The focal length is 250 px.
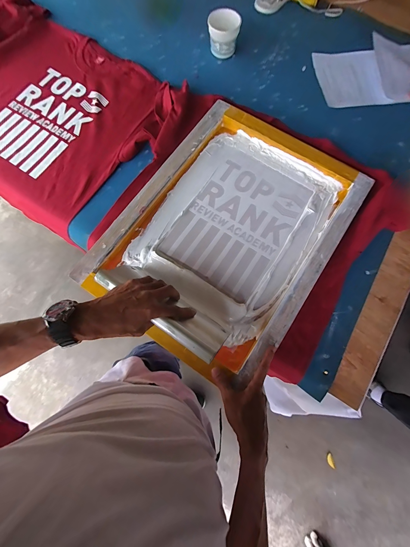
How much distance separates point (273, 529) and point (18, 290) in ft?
6.197

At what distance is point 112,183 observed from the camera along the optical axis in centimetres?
64.3

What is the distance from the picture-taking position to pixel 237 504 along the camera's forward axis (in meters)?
0.374

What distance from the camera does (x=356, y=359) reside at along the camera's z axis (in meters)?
0.527

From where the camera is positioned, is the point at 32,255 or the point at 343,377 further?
the point at 32,255

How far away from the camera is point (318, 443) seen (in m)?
1.294

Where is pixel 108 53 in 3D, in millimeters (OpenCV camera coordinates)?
(-308, -700, 780)

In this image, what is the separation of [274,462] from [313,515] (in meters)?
0.293

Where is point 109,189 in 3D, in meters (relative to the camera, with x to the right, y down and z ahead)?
(-0.249, -0.219, 0.637)

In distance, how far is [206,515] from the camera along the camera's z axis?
277 mm

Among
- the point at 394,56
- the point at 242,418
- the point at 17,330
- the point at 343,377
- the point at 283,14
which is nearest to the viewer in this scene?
the point at 17,330

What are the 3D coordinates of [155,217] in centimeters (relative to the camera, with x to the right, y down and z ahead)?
(-12.5, -14.0, 61.4)

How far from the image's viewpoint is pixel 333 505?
1.236 m

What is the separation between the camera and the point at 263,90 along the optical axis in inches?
28.62

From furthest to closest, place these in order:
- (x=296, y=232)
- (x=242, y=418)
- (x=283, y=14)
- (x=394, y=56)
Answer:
(x=283, y=14) → (x=394, y=56) → (x=296, y=232) → (x=242, y=418)

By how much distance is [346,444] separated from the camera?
1.276 m

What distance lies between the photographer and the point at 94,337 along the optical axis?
0.366m

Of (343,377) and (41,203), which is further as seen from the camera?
(41,203)

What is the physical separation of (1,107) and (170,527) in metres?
1.027

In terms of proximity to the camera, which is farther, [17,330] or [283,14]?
[283,14]

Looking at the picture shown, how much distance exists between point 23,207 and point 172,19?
29.41 inches

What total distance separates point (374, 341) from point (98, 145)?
84.5 centimetres

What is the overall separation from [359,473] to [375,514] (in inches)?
7.46
